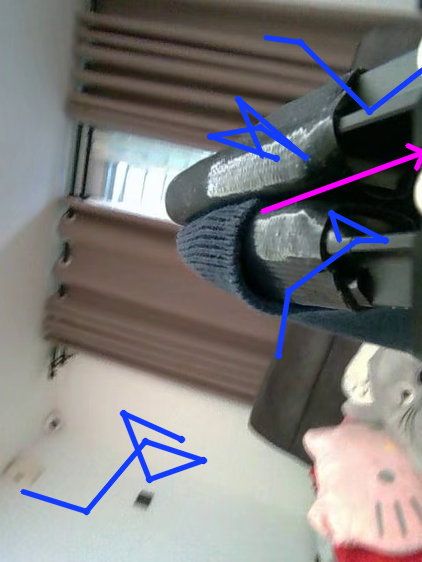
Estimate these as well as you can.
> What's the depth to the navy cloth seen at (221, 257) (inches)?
That's 2.6 in.
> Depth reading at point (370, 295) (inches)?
About 2.6 in.
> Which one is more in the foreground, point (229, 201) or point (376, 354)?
point (229, 201)
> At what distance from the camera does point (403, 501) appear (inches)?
33.2 in.
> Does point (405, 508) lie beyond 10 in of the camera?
yes
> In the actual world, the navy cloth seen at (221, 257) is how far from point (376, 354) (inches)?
~40.3 in
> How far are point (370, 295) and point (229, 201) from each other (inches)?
It comes to 1.2 in.
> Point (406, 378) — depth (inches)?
I'd say 35.0 in.
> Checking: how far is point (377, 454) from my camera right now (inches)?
That's 36.8 in.
